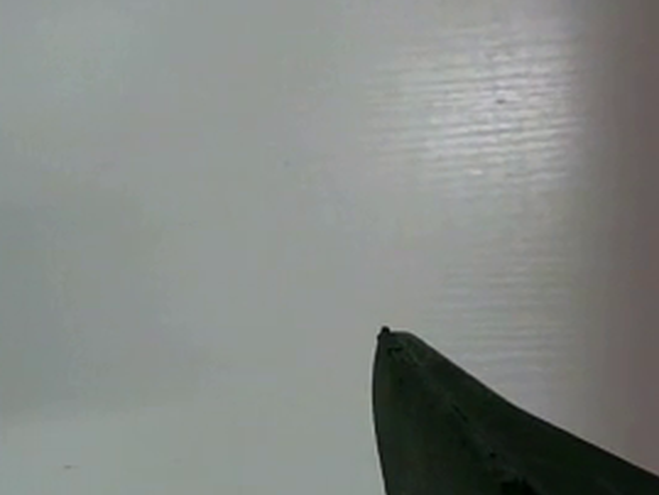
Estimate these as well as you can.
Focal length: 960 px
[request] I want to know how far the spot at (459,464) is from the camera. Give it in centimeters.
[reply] About 10.4 cm
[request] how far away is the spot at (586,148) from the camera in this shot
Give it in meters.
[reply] About 0.321 m
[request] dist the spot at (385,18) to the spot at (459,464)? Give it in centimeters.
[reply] About 22.5 cm
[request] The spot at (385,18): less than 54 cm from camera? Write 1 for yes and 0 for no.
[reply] 1
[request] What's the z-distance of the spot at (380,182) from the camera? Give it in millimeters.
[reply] About 316 mm
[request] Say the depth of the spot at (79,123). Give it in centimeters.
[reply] About 30.4 cm
